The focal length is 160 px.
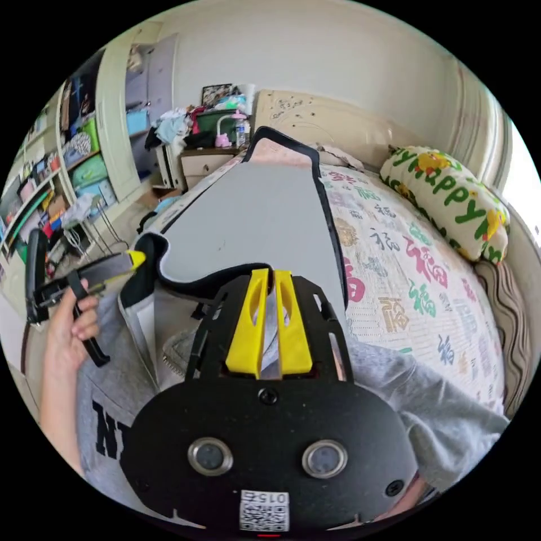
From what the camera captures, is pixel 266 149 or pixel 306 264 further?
pixel 266 149

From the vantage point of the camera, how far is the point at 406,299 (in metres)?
0.336

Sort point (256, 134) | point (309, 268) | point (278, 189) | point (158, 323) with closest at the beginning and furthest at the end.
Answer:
point (158, 323)
point (309, 268)
point (278, 189)
point (256, 134)

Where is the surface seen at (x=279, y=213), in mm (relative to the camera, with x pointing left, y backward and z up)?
(-28, -525, 208)

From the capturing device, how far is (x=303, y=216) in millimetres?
527

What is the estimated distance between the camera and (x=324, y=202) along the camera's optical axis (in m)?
0.641

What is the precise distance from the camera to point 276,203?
0.572 m

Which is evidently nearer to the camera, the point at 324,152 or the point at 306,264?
the point at 306,264

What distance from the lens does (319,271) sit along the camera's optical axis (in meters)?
0.370

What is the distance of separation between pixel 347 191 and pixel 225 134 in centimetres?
136.4

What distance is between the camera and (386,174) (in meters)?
1.025

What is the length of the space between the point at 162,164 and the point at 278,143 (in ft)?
4.588

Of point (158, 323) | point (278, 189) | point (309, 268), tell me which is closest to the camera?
point (158, 323)

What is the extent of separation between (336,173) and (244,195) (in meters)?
0.861

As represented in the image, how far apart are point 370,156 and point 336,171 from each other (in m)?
0.886

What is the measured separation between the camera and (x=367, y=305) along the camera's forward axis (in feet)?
1.086

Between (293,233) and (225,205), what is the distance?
28.1 cm

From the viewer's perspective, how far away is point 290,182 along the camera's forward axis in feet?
2.470

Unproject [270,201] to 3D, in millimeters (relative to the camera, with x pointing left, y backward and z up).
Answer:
(1, -582, 283)

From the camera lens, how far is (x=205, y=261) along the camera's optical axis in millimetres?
361

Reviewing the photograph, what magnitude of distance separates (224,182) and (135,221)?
1514 millimetres

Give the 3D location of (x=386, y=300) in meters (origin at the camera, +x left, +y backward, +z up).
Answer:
(-0.298, -0.339, -0.067)

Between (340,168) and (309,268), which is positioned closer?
(309,268)
